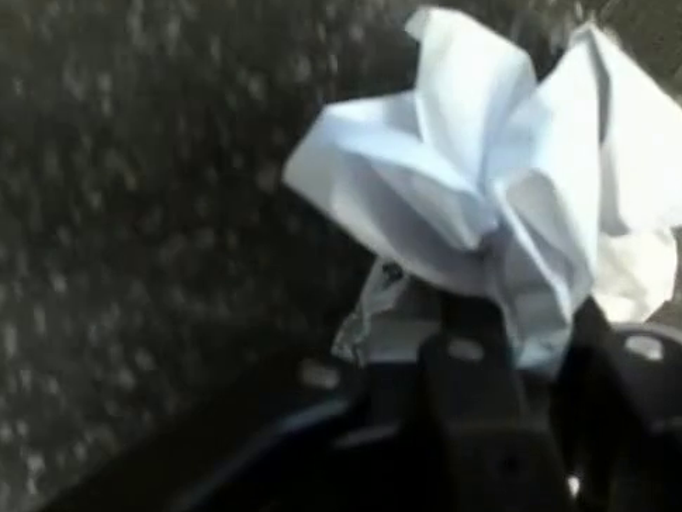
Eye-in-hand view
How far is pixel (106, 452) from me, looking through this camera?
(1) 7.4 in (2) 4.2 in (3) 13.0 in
(1) 7.4 in
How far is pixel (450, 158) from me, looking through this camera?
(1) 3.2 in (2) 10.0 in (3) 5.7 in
(3) 5.7 in
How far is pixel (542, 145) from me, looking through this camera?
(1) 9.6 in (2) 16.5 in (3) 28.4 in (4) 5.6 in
(4) 5.6 in
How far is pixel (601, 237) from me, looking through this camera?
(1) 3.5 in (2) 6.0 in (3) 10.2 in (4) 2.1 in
(2) 6.0 in
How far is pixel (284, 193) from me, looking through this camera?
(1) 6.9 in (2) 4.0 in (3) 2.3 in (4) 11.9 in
(1) 6.9 in
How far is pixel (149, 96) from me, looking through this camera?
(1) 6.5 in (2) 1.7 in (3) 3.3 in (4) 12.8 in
(1) 6.5 in
